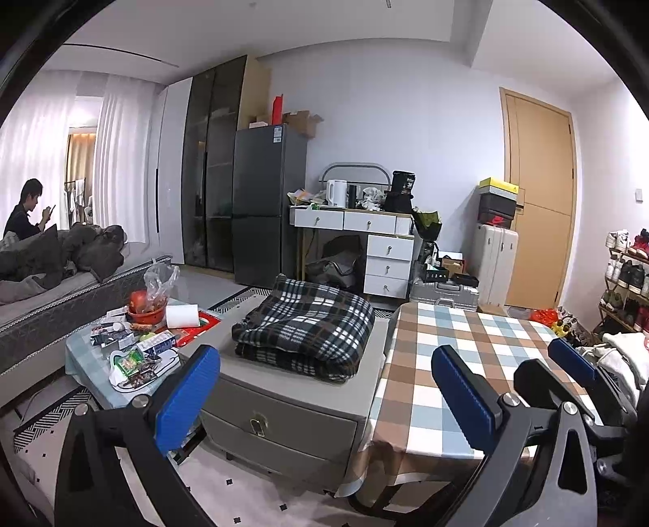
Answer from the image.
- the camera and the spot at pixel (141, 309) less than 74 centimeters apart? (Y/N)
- Y.
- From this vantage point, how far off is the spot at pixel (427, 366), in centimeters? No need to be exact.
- It's 32 centimeters away.
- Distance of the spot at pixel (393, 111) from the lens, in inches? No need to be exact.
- Estimated at 67 inches.
